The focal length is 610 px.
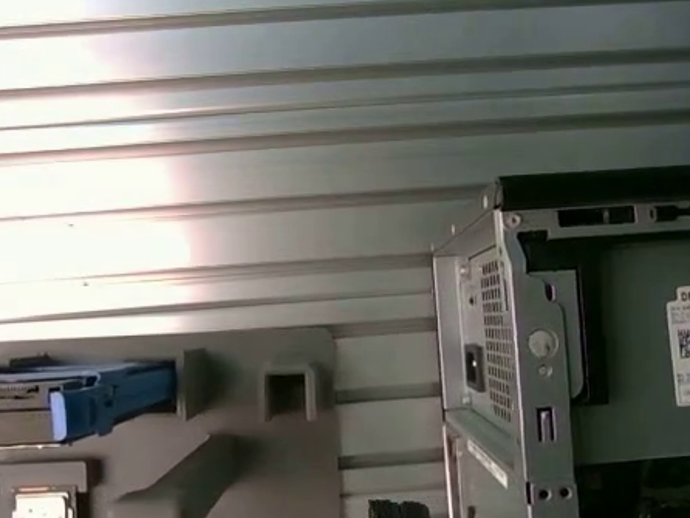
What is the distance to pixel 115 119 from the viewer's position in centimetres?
38.7

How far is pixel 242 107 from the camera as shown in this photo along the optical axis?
38.7cm

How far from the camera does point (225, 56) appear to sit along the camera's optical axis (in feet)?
1.280

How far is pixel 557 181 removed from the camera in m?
0.207

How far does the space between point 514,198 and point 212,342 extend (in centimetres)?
22.4

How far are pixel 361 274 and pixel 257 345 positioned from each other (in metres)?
0.076

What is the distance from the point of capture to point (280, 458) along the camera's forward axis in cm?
35.9

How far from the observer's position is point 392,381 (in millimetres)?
369

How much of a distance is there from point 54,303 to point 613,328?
0.318m

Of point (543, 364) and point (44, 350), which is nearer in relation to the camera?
point (543, 364)

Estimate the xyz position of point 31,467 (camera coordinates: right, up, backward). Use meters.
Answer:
(-0.180, -0.120, -0.348)

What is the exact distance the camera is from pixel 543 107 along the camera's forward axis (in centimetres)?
38.5

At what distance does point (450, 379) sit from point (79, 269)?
0.235 m

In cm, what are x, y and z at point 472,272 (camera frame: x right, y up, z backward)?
(6.9, -0.8, -32.8)

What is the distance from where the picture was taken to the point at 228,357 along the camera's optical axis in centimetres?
36.6

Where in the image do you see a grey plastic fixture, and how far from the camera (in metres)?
(226, 456), 0.344 metres

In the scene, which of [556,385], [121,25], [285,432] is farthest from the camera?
[121,25]

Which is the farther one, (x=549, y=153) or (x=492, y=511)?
(x=549, y=153)
